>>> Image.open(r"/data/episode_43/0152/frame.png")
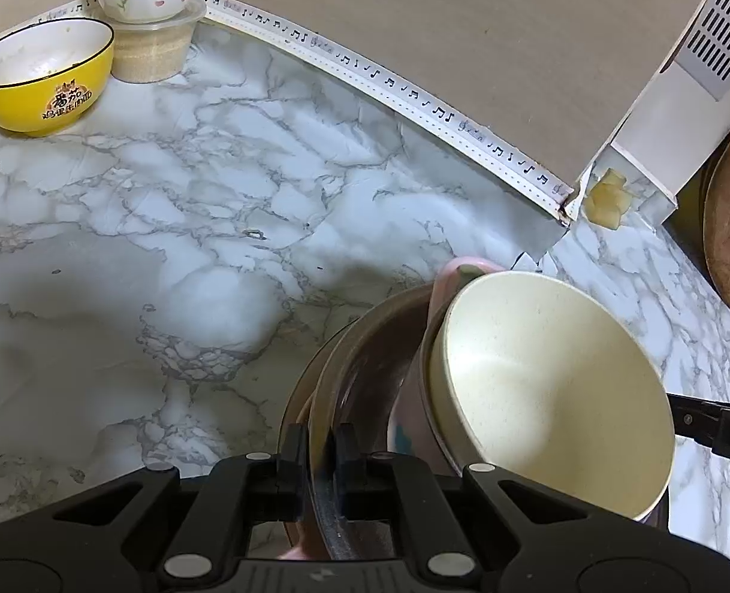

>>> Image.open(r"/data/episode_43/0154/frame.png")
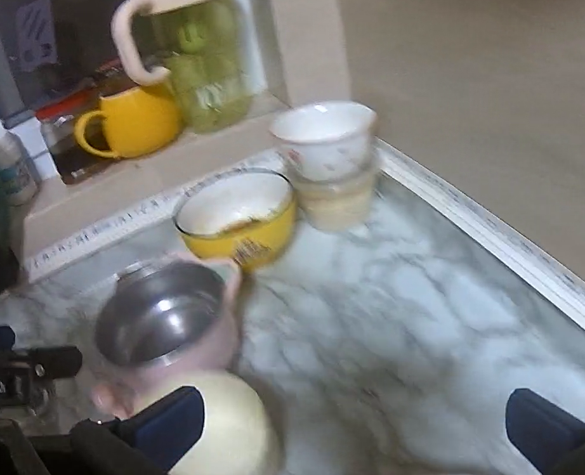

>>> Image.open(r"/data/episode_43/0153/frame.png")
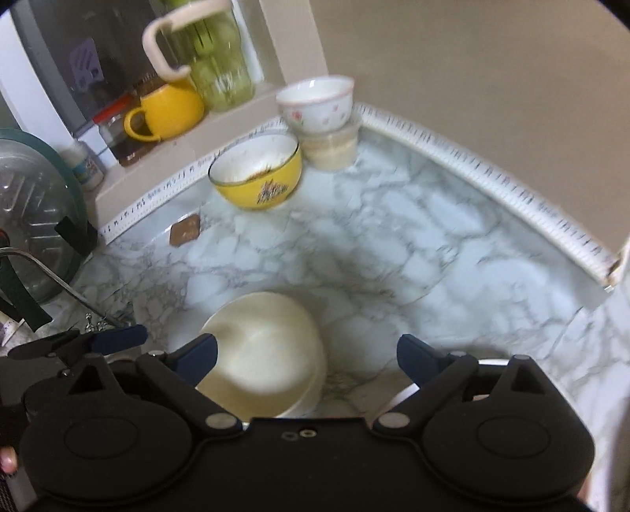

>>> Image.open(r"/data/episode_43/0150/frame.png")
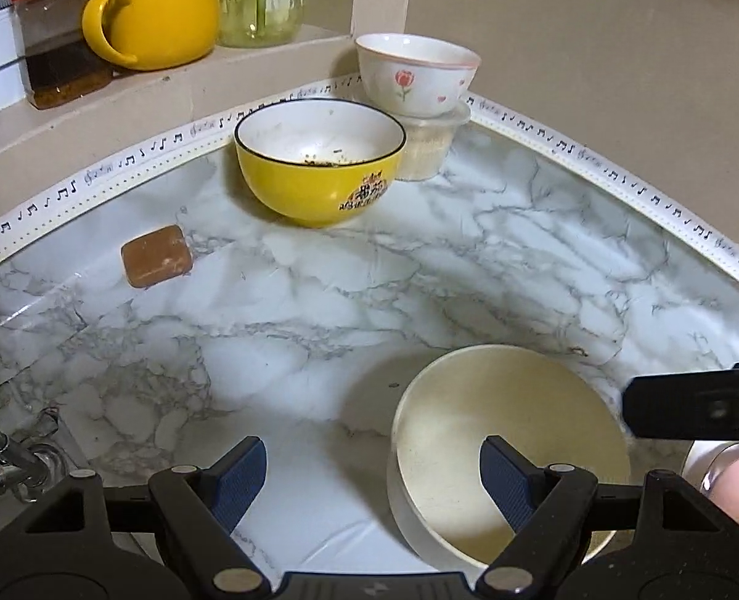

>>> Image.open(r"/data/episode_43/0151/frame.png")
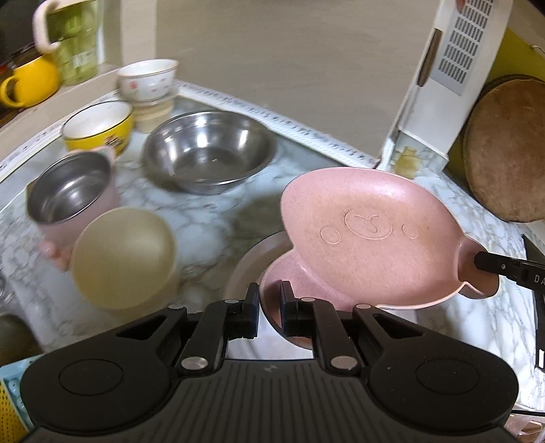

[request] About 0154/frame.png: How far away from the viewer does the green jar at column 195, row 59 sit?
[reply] 50.2 centimetres
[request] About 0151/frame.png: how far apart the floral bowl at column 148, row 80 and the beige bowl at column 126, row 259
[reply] 28.2 centimetres
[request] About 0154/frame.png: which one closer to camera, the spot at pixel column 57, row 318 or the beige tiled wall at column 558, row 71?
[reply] the beige tiled wall at column 558, row 71
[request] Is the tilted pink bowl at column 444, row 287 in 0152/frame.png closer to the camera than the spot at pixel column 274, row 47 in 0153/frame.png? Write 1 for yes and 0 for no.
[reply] 1
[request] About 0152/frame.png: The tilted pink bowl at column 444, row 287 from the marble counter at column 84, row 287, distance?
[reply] 20.9 centimetres
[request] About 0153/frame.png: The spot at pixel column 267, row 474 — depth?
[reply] 4.2 centimetres
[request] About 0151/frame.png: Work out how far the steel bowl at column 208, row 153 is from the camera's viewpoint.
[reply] 38.8 centimetres
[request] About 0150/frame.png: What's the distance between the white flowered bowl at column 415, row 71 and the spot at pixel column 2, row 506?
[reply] 41.0 centimetres
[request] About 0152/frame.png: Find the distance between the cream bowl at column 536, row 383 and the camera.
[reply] 19.1 centimetres
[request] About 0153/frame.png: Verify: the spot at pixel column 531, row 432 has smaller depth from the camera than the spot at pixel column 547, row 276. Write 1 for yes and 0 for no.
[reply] 1
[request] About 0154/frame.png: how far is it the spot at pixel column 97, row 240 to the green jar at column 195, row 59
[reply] 23.5 centimetres
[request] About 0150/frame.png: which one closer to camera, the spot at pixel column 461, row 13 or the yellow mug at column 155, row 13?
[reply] the yellow mug at column 155, row 13
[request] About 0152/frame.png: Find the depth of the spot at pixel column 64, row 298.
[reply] 22.6 centimetres
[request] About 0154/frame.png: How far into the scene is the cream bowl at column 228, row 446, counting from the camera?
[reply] 30.2 centimetres
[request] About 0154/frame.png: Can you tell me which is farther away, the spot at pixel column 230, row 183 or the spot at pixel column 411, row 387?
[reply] the spot at pixel column 230, row 183
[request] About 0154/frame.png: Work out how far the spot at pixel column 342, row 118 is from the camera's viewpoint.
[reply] 52.3 centimetres
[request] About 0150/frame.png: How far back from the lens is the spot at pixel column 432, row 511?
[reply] 21.2 centimetres
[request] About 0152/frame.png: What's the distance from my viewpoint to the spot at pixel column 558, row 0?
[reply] 23.3 centimetres
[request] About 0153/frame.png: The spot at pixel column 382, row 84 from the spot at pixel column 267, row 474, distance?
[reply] 41.3 centimetres
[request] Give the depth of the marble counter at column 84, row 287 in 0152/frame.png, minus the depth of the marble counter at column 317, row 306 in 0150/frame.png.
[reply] -6.8 centimetres
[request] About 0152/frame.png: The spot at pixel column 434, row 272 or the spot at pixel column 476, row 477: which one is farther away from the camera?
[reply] the spot at pixel column 434, row 272
